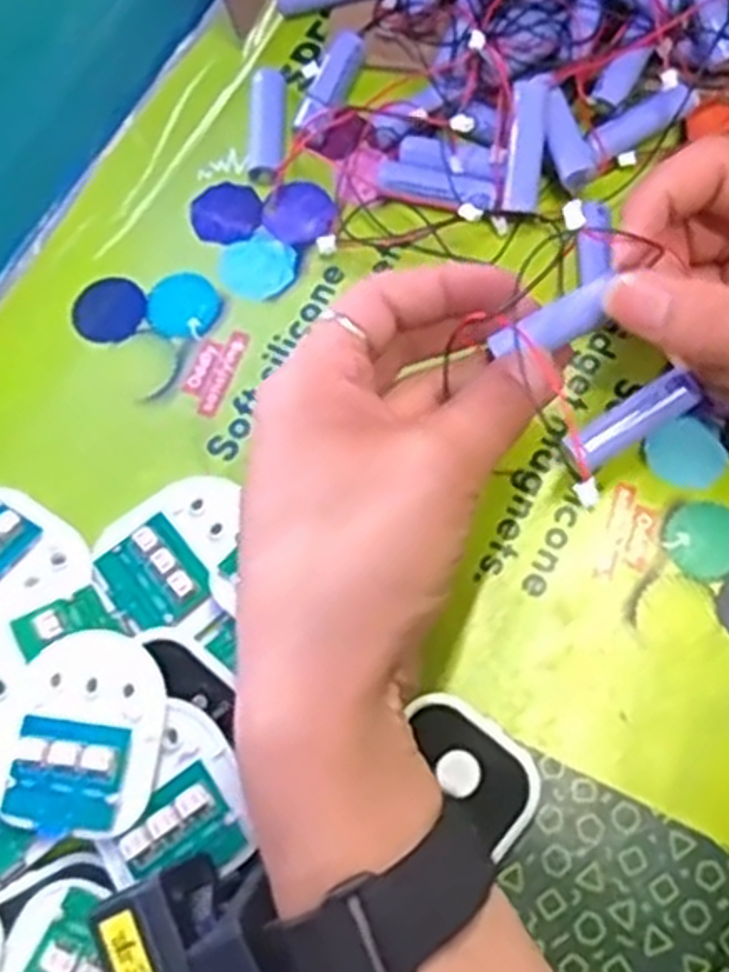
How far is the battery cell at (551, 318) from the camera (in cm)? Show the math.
Endpoints: (489, 353), (611, 289)
Real span ≈ 4.4 cm
Span in the image = √((611 − 489)² + (353 − 289)²) = 138 px
Focal length ≈ 1070 px
Distance from the camera = focal length × real span ÷ span in the image = 1070 × 4.4 ÷ 138 = 34.1 cm
